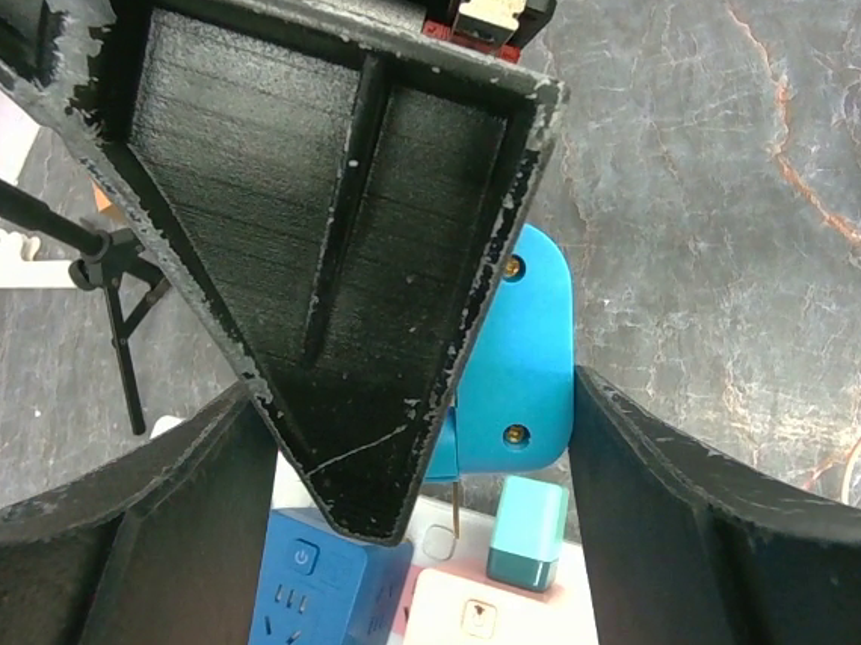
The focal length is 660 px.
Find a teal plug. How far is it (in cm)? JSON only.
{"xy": [527, 541], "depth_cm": 27.5}
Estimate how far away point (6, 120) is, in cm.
57.3
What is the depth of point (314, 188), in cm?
9.1
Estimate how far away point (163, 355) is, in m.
0.457
